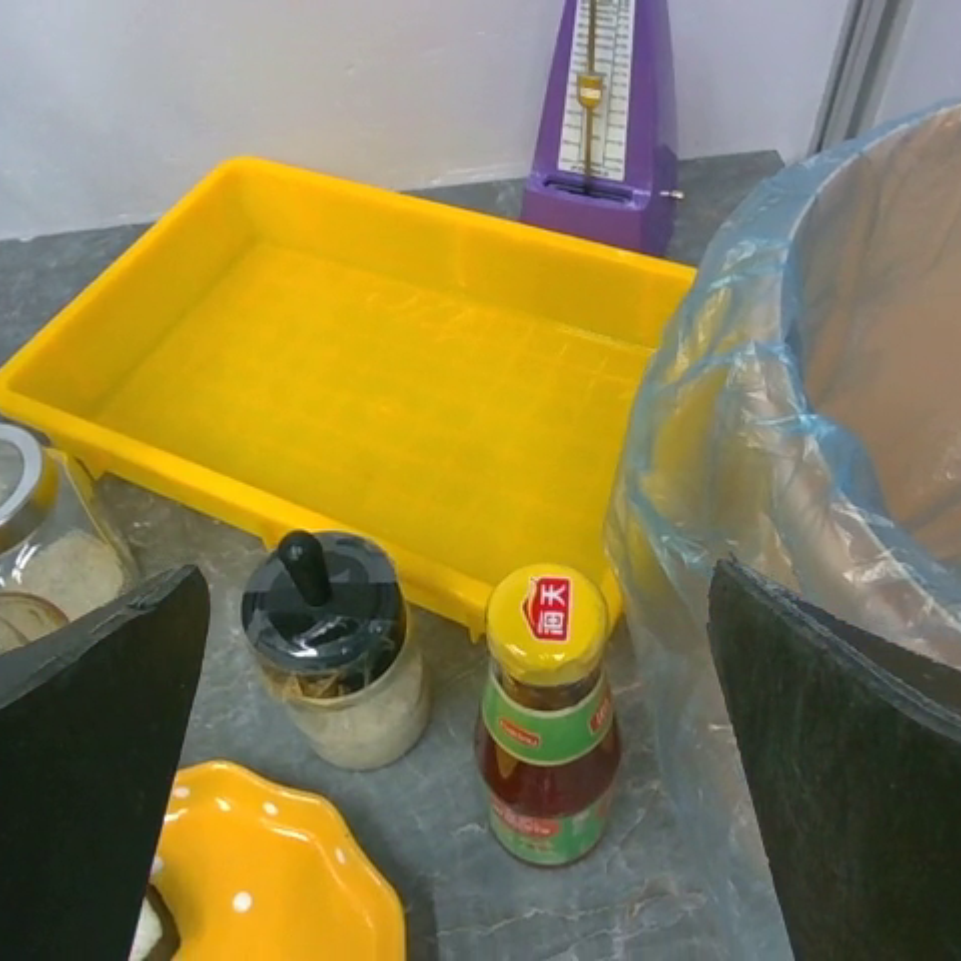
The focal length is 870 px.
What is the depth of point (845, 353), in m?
0.319
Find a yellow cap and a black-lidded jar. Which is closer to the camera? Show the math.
Yellow cap: pixel (545, 619), depth ≈ 23.0 cm
Black-lidded jar: pixel (339, 661), depth ≈ 31.7 cm
Depths: 23.0 < 31.7
Closer to the camera: yellow cap
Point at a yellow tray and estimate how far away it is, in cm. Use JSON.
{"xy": [345, 359], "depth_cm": 55.7}
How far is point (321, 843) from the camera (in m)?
0.370
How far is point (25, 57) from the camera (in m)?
0.571
